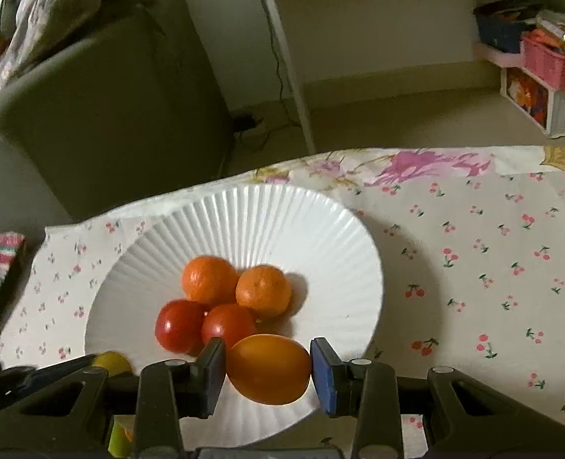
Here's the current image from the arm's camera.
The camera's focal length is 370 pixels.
the surface at <561, 395> or the surface at <225, 143> farther away: The surface at <225, 143>.
more remote of the surface at <440, 67> and the surface at <456, 222>: The surface at <440, 67>.
the surface at <347, 275> distance to camera: 23.5 cm.
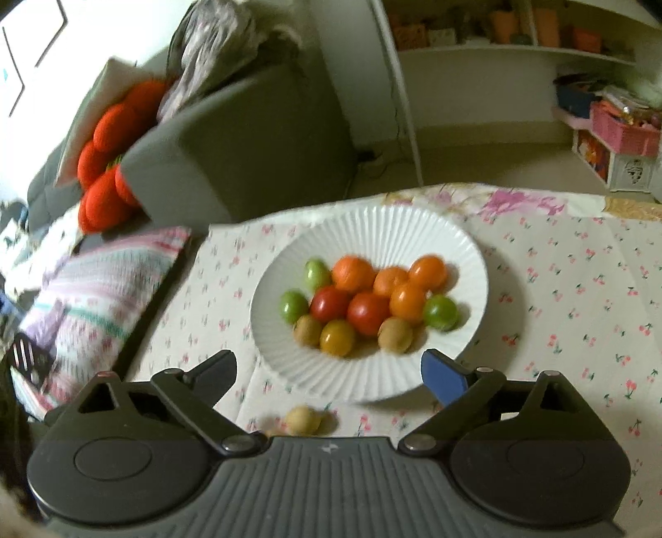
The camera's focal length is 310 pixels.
the surface at <92, 251> or the surface at <551, 107> farther away: The surface at <551, 107>.
more remote of the surface at <356, 411> and the surface at <423, 234>: The surface at <423, 234>.
the surface at <297, 201> distance to camera: 65.1 cm.
